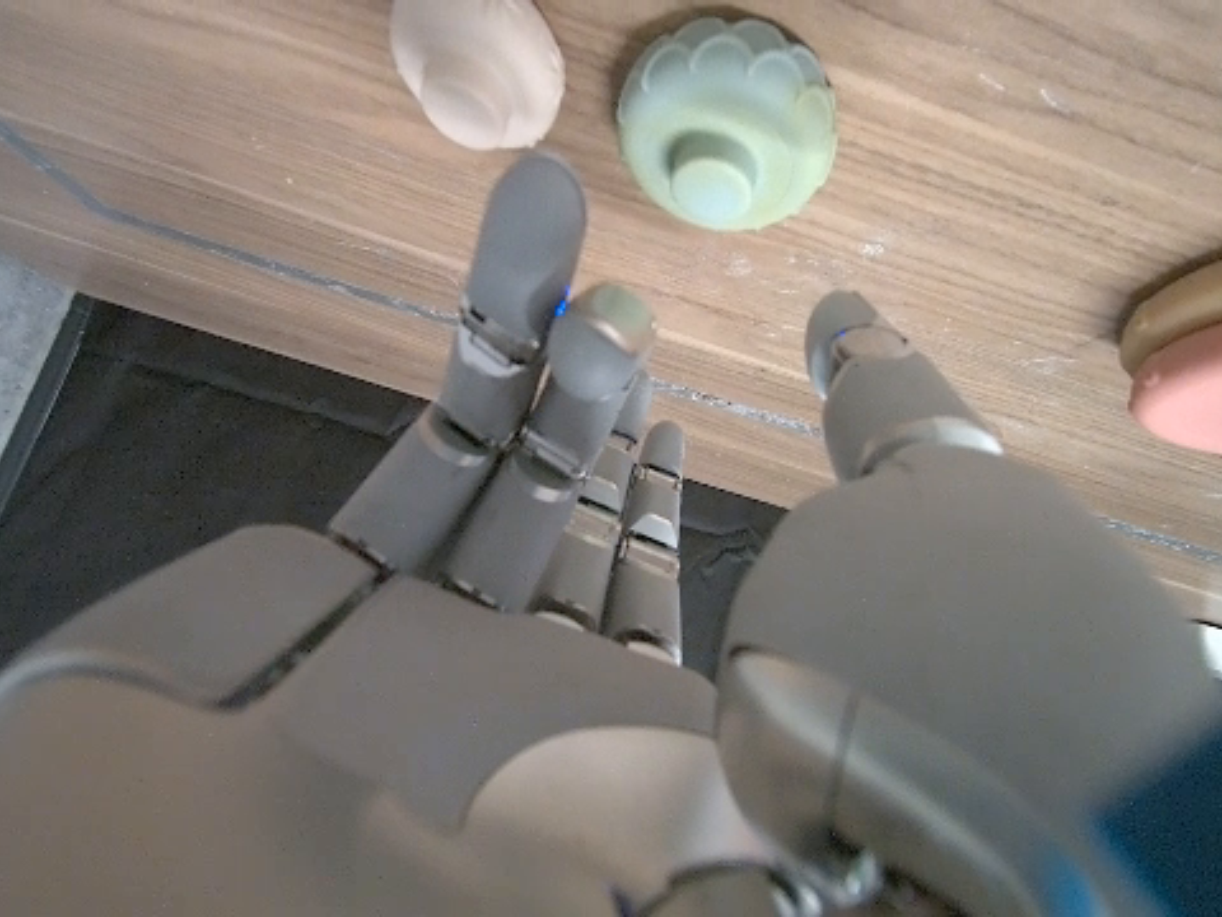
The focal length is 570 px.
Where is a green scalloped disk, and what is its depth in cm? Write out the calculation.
Location: (726, 120)
Edges: (617, 123), (836, 123)
Size in pixels = 836 - 617 = 219 px
True size: about 6.0 cm
Distance = focal length * true size / size in pixels = 570 * 6.0 / 219 = 15.6 cm
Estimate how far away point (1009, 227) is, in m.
0.185
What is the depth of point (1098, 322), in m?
0.216
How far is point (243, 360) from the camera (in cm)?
60.9
